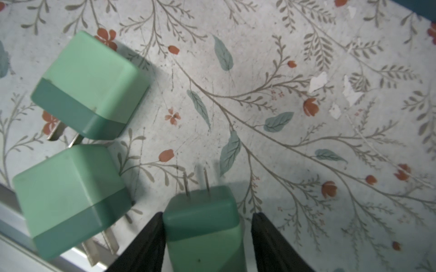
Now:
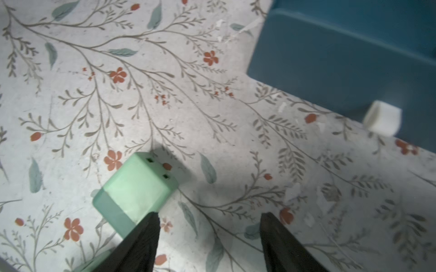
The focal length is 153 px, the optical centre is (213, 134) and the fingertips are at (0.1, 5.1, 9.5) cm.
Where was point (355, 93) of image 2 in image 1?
out of view
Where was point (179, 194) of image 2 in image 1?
[188, 82]
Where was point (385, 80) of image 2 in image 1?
out of view
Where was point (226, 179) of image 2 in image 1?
[244, 66]
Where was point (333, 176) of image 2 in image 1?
[362, 65]
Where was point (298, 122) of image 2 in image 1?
[327, 4]
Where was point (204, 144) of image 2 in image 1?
[218, 25]
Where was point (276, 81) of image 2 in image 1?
out of view
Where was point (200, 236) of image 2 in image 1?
[214, 129]
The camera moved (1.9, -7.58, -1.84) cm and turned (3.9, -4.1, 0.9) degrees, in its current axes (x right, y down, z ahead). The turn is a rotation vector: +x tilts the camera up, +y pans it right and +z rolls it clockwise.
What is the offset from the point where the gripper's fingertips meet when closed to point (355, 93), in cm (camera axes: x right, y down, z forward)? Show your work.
Same point in image 1: out of view, so can't triangulate
Estimated depth ≈ 10.5 cm
Right of the camera ≈ 9.8 cm
Down from the camera ≈ -2.6 cm
From the fingertips = (right, down, depth) - fingertips = (9.8, -2.6, 10.5) - (0.1, 5.1, 9.5) = (9.7, -7.7, 1.0) cm
Between the fingers? no
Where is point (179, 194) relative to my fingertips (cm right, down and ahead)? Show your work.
Same point in image 1: (188, 82)
Lens distortion: small
Without the rotation = (188, 82) rotated by (-3.9, 4.1, -0.9) degrees = (199, 94)
Shift in y = 94 - 194 = -100 px
Pixels from centre = 94 - 134 = -40 px
Depth = (focal length · move down - pixels from centre · move ahead) / shift = (153 · (-7.58) - (-40) · (-1.84)) / (-100) = (-1159.74 - 73.6) / (-100) = -1233.34 / (-100) = 12.3 cm
Right of the camera ≈ -2.7 cm
Down from the camera ≈ 4.5 cm
From the fingertips = (right, down, depth) - fingertips = (-2.7, 4.5, 12.3) - (0.1, 5.1, 9.5) = (-2.8, -0.6, 2.8) cm
Between the fingers? no
